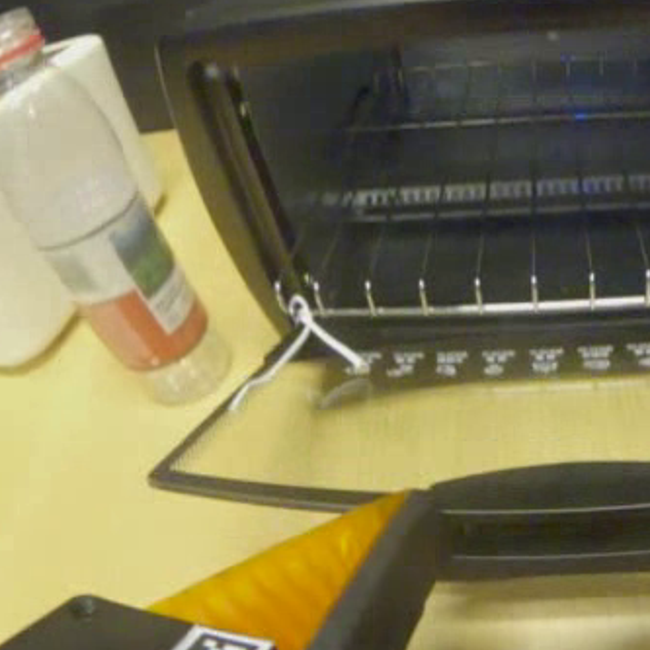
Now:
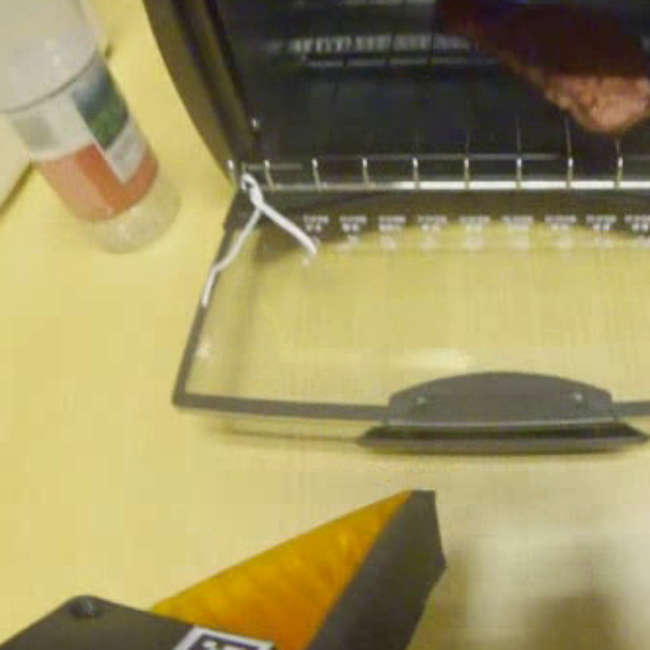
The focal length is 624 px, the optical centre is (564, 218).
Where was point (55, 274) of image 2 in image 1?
[103, 419]
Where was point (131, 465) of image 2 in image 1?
hidden
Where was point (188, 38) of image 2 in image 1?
[228, 176]
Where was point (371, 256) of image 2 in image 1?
[438, 399]
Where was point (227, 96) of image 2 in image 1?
[269, 233]
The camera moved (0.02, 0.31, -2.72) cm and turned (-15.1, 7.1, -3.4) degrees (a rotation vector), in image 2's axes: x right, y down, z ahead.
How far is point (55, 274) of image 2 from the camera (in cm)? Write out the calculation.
Match in image 1: (103, 419)
Lens distortion: too large to triangulate
Depth by eye ≈ 28.1 cm
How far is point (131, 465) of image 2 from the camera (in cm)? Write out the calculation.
Match in image 1: hidden, so can't triangulate
Depth by eye ≈ 21.7 cm
